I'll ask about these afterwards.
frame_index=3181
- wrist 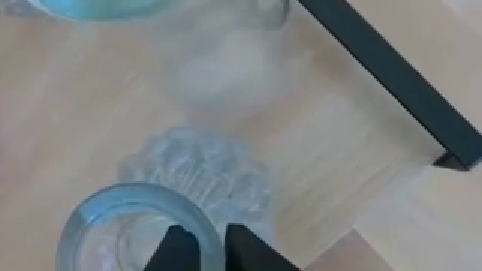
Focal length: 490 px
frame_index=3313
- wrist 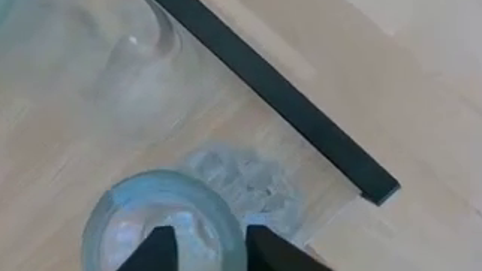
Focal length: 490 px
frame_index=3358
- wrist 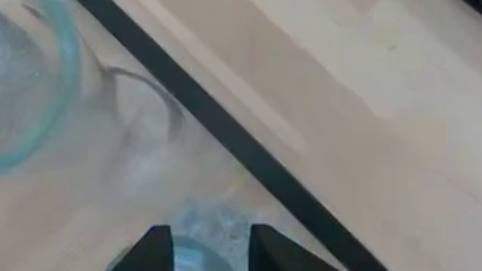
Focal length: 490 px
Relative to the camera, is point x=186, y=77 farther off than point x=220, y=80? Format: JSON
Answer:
{"answer": false}
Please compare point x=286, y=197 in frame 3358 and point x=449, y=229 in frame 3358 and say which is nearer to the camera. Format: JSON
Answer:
{"answer": "point x=286, y=197 in frame 3358"}
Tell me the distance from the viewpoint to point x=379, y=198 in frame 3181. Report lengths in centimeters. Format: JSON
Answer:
{"answer_cm": 21.2}
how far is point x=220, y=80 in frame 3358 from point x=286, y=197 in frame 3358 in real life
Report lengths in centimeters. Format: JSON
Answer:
{"answer_cm": 21.6}
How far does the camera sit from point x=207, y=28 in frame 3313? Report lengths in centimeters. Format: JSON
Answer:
{"answer_cm": 18.9}
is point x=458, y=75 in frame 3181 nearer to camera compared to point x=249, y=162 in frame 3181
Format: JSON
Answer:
{"answer": false}
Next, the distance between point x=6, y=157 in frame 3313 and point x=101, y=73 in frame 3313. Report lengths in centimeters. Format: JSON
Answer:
{"answer_cm": 6.4}
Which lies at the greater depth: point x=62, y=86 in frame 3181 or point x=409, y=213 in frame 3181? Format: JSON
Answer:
{"answer": "point x=409, y=213 in frame 3181"}
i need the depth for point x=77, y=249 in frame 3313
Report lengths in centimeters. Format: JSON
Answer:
{"answer_cm": 22.2}
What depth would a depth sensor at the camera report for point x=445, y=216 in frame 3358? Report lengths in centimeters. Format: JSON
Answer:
{"answer_cm": 37.1}
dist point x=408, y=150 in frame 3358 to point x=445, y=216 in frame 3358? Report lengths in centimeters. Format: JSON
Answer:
{"answer_cm": 5.3}
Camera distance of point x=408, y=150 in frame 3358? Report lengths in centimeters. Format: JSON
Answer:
{"answer_cm": 38.1}
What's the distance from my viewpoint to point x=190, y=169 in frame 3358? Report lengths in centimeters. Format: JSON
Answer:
{"answer_cm": 23.7}
